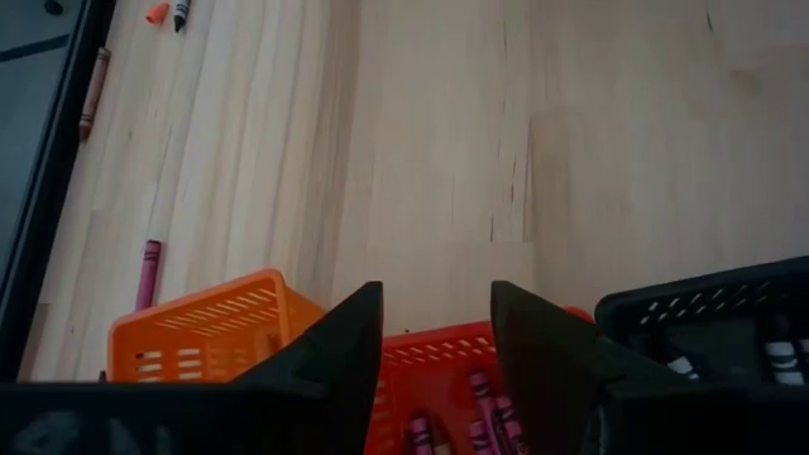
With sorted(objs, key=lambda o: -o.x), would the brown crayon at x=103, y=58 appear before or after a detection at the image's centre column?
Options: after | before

after

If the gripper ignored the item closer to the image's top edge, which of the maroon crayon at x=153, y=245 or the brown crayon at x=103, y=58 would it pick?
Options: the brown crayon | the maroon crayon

the maroon crayon

